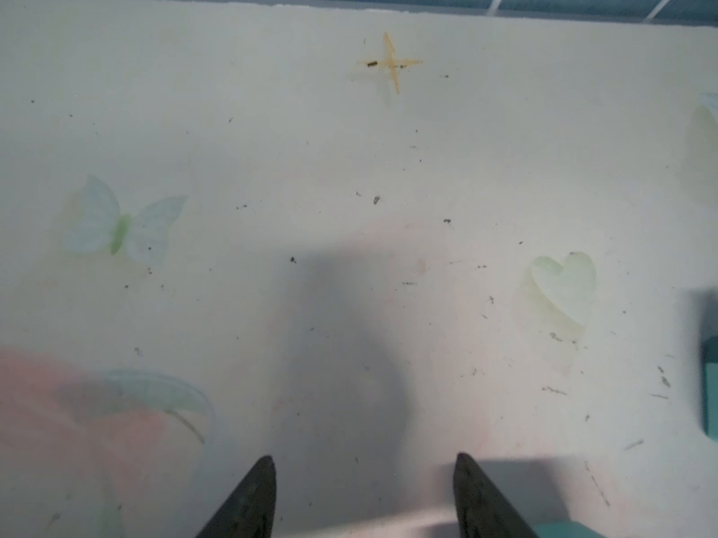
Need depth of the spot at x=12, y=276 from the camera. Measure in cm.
about 11.9 cm
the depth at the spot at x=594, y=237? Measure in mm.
about 152 mm
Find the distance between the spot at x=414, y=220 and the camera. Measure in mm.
about 144 mm
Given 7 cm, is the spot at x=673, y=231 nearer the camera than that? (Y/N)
N
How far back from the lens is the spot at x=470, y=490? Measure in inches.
about 2.8 in
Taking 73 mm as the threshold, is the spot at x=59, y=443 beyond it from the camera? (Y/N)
Y
